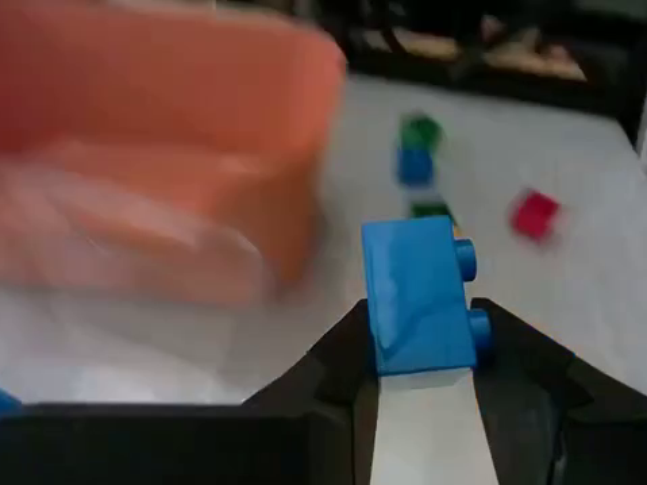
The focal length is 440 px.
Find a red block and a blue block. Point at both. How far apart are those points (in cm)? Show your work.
Red block: pixel (534, 215), depth ≈ 35.5 cm
Blue block: pixel (431, 335), depth ≈ 8.4 cm
Offset in the image plane ≈ 12.8 cm
Depth offset = 35.5 - 8.4 = 27.1 cm
Distance = √(offset in the image plane² + depth offset²) = √(12.8² + 27.1²) = 30.0 cm
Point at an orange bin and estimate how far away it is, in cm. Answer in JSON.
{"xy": [134, 120], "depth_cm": 37.4}
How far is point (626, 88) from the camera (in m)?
0.50
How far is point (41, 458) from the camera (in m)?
0.04
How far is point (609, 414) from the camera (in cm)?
5.6
